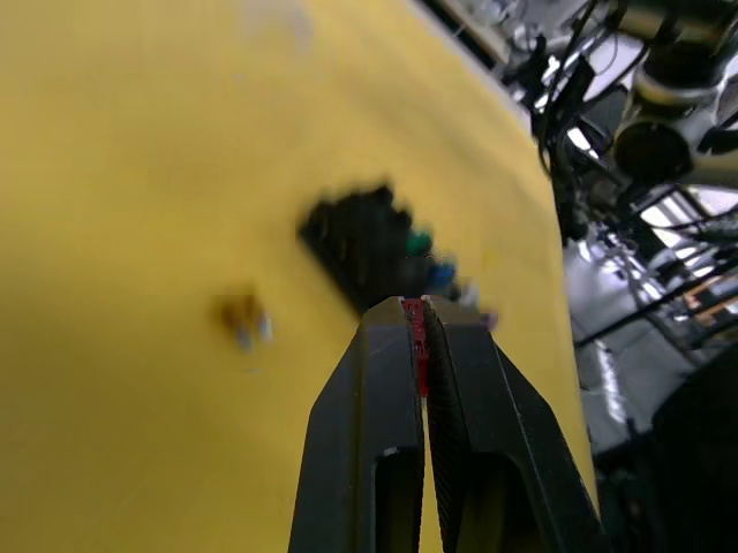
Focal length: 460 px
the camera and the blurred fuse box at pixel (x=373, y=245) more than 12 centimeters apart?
Yes
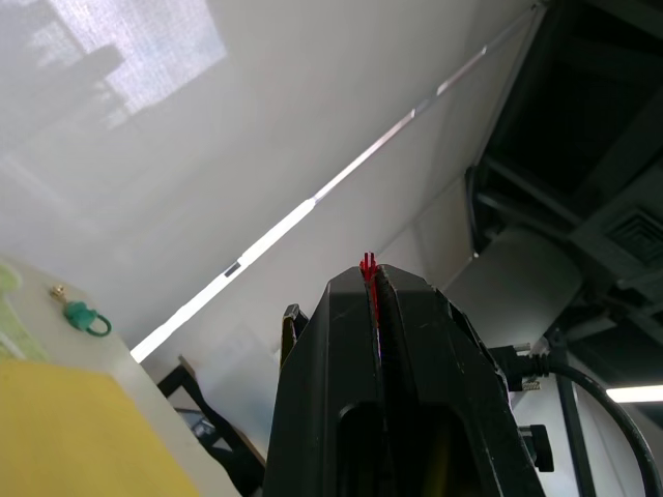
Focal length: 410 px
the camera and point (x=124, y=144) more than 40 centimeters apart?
Yes
